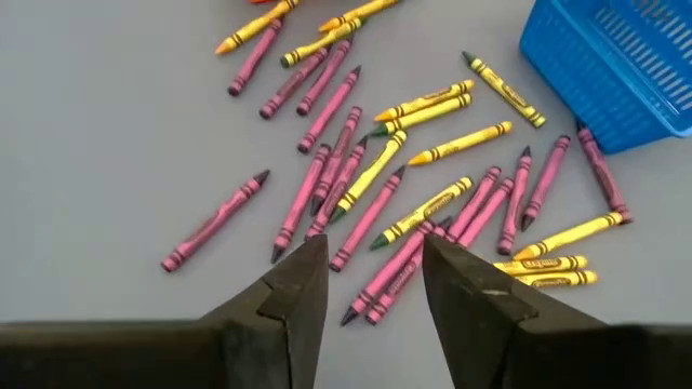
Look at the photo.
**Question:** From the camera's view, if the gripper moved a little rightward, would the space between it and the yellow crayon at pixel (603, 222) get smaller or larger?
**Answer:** Smaller

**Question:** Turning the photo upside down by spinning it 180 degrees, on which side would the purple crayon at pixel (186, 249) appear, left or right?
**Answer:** Right

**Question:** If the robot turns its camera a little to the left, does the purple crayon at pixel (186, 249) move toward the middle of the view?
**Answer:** Yes

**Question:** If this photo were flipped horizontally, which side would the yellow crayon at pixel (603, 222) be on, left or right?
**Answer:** Left

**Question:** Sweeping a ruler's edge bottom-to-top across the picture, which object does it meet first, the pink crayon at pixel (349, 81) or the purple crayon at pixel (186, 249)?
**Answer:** The purple crayon

